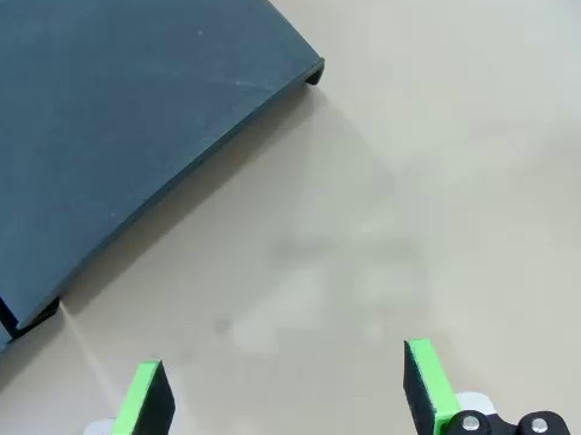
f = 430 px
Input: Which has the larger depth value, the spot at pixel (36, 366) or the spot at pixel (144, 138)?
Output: It's the spot at pixel (36, 366).
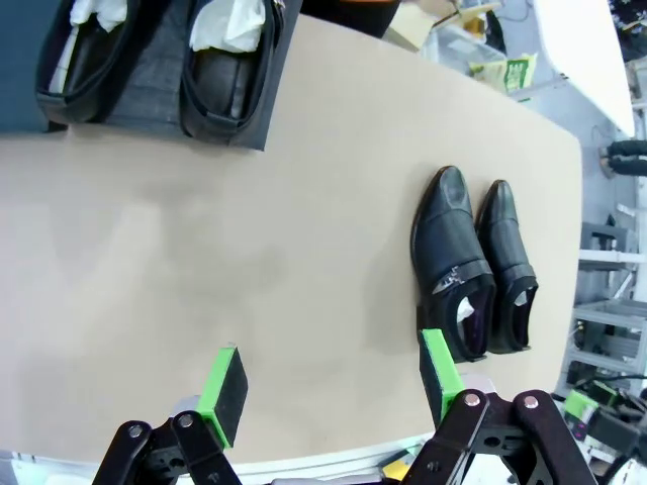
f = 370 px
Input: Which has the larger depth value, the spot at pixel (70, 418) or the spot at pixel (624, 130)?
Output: It's the spot at pixel (624, 130).
